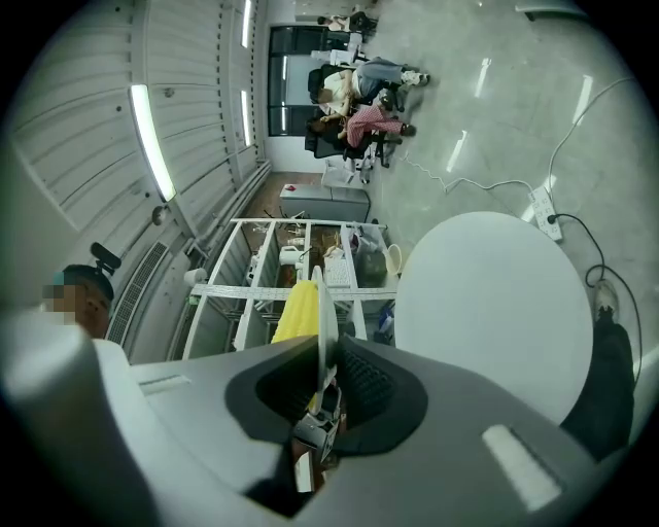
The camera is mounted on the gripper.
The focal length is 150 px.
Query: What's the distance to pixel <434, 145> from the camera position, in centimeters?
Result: Roughly 94.0 cm from the viewpoint.
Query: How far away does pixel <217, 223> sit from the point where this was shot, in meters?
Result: Estimated at 2.115 m.
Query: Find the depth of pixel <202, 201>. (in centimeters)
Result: The camera is 202.4 cm from pixel <202, 201>.
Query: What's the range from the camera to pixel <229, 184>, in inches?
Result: It's roughly 109.4 in from the lens.
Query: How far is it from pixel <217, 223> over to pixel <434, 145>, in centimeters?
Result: Looks like 289.7 cm.
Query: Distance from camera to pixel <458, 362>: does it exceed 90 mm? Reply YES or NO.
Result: YES
